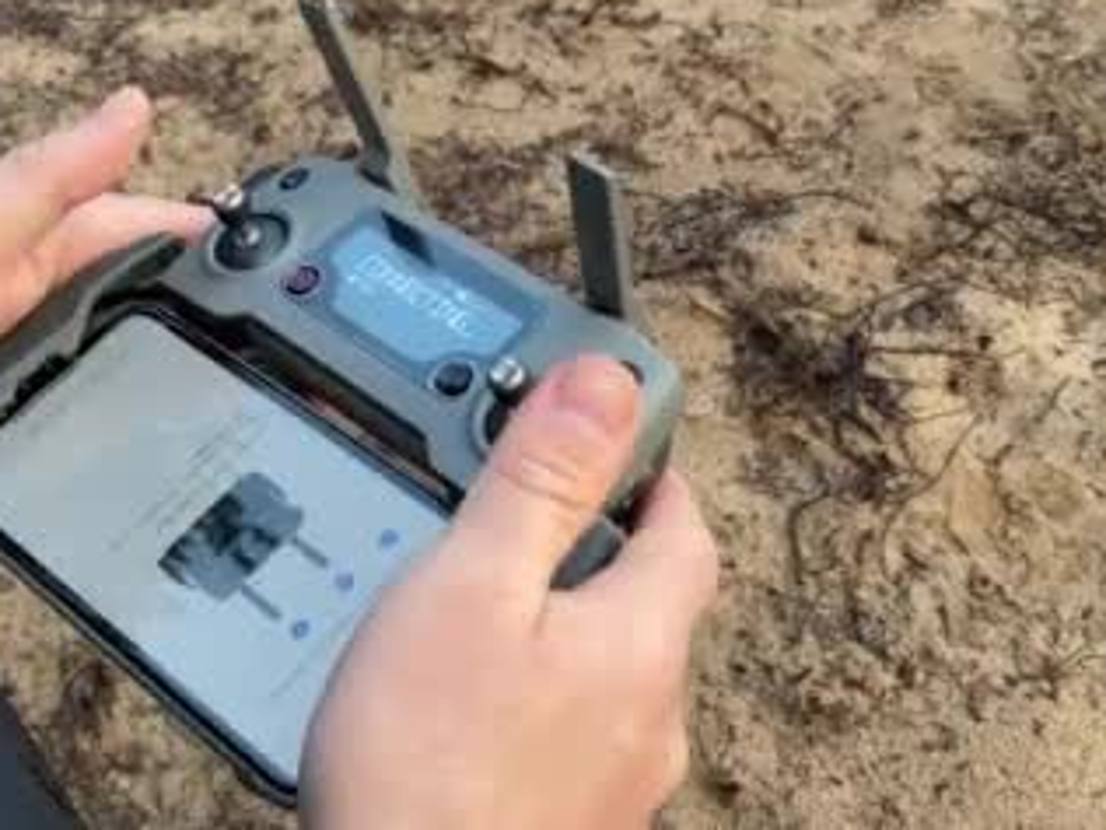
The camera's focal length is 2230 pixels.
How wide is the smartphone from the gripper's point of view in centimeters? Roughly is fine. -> It's about 7 centimeters across.
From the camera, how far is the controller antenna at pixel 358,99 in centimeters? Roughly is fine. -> That's 53 centimeters.
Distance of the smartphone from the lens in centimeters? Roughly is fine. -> 51 centimeters, roughly.
